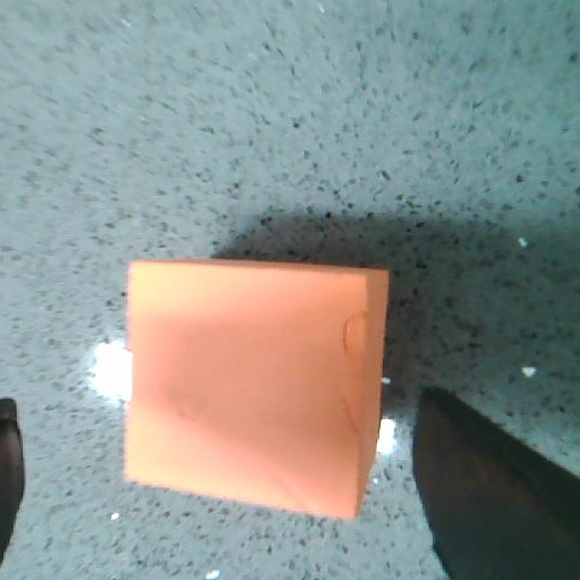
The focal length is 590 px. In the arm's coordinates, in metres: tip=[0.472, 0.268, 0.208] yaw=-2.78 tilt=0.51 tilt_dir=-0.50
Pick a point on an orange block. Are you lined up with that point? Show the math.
Orange block: at (256, 405)
Spot straight below the gripper: (273, 408)
Error right in the picture ≈ -0.004 m
Error up in the picture ≈ 0.000 m
Picture right, in the arm's axes = (cos(yaw), sin(yaw)) = (cos(-2.78), sin(-2.78)) = (-0.935, -0.354)
Picture up, in the arm's axes = (-sin(yaw), cos(yaw)) = (0.354, -0.935)
Move = error right × picture right + error up × picture up = -0.004 × (-0.935, -0.354) + 0.000 × (0.354, -0.935) = (0.004, 0.001) m
Target = tip + move = (0.472, 0.268) + (0.004, 0.001) = (0.476, 0.269) m
Length of the move = √(0.004² + 0.001²) = 0.004 m
Lined up (within 0.02 m)? 0.004 < 0.02, so yes
